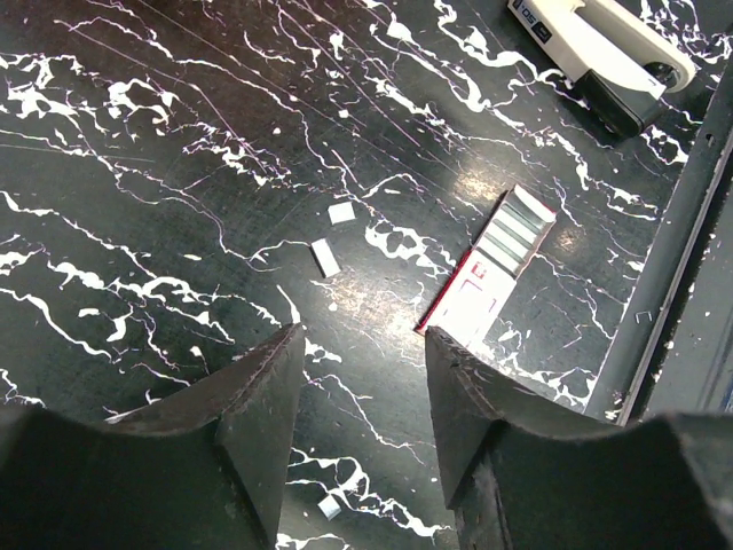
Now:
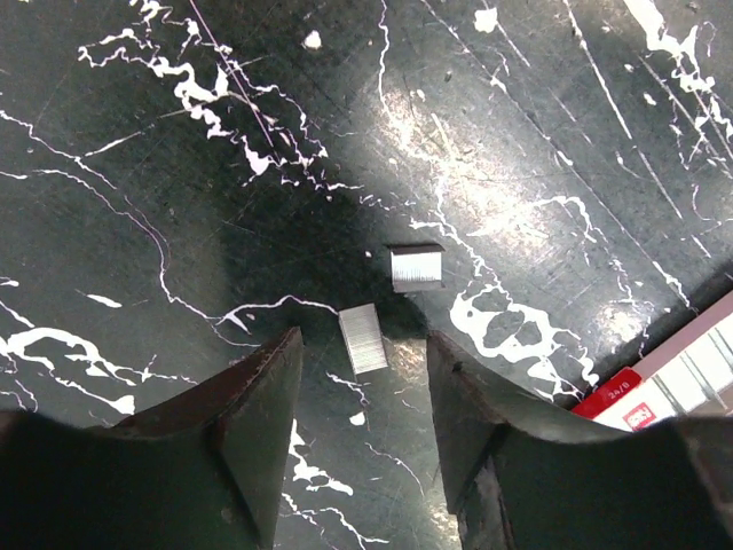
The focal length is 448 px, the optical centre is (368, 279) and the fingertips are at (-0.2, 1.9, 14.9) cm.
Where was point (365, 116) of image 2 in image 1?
[303, 155]
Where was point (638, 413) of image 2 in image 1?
[478, 268]
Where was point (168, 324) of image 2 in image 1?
[225, 265]
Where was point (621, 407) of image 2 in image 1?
[467, 266]
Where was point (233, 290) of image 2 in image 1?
[256, 242]
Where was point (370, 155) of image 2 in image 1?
[309, 170]
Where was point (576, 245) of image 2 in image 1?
[415, 195]
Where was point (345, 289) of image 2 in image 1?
[310, 233]
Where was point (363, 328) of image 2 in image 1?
[324, 253]
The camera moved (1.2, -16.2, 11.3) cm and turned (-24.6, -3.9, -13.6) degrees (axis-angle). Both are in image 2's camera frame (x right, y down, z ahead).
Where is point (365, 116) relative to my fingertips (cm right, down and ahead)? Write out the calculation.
Match in image 1: (303, 155)
Lens distortion: small
Corrected for the turn = (303, 155) rotated by (24.6, 3.9, 13.6) degrees = (387, -107)
Disparity in y = -107 - 116 = -223 px
Pixels from centre = -107 - 279 = -386 px
Depth = (focal length * move down - pixels from centre * move ahead) / disparity = (448 * (-16.2) - (-386) * 11.3) / (-223) = (-7257.6 - (-4361.8)) / (-223) = -2895.8 / (-223) = 13.0 cm
Right of the camera = (x - centre x) * depth / focal length = (365 - 368) * 13.0 / 448 = -0.1 cm
Down from the camera = (y - centre y) * depth / focal length = (116 - 279) * 13.0 / 448 = -4.7 cm
From the fingertips = (right, down, depth) - fingertips = (-0.1, -4.7, 13.0) - (-0.2, 1.9, 14.9) = (0.1, -6.6, -1.9) cm
Between the fingers? no
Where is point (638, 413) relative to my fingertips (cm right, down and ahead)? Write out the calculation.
Match in image 1: (478, 268)
Lens distortion: small
Corrected for the turn = (478, 268) rotated by (24.6, 3.9, 13.6) degrees = (548, 95)
Disparity in y = 95 - 413 = -318 px
Pixels from centre = 95 - 279 = -184 px
Depth = (focal length * move down - pixels from centre * move ahead) / disparity = (448 * (-16.2) - (-184) * 11.3) / (-318) = (-7257.6 - (-2079.2)) / (-318) = -5178.4 / (-318) = 16.3 cm
Right of the camera ~ 10.0 cm
Down from the camera ~ 4.9 cm
From the fingertips = (right, down, depth) - fingertips = (10.0, 4.9, 16.3) - (-0.2, 1.9, 14.9) = (10.2, 3.0, 1.4) cm
Between the fingers? no
